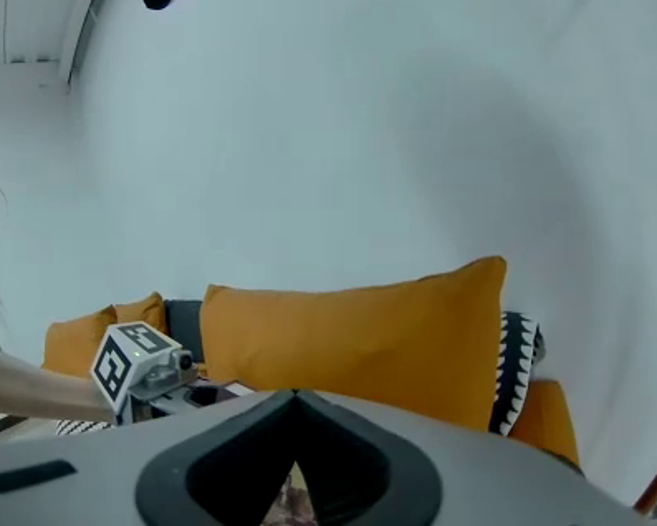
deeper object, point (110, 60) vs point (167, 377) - point (110, 60)
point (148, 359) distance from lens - 0.210 m
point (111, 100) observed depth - 0.922 m
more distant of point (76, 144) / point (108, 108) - point (76, 144)
